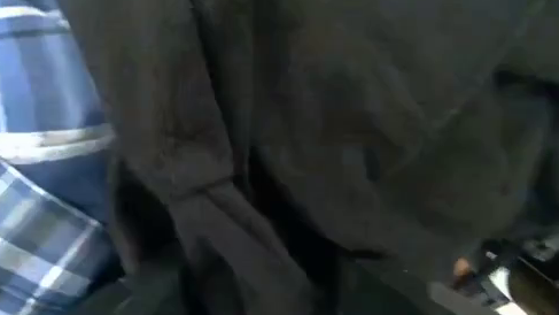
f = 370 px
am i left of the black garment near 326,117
Yep
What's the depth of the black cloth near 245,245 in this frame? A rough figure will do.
About 9 centimetres from the camera.
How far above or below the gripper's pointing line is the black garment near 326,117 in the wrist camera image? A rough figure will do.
You need 4 centimetres up.
